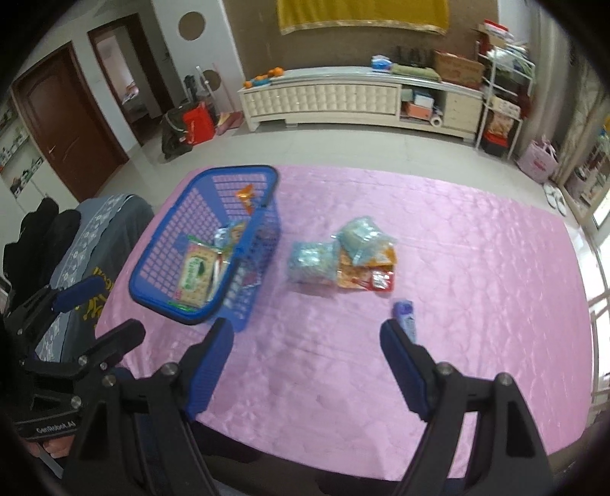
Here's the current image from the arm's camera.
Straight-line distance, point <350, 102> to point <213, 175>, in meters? 1.287 m
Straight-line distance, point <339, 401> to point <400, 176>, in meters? 0.442 m
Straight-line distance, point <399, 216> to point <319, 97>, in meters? 1.281 m
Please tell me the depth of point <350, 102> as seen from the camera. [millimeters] 1217 mm
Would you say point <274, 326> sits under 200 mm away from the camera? no
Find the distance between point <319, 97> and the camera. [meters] 1.235 m
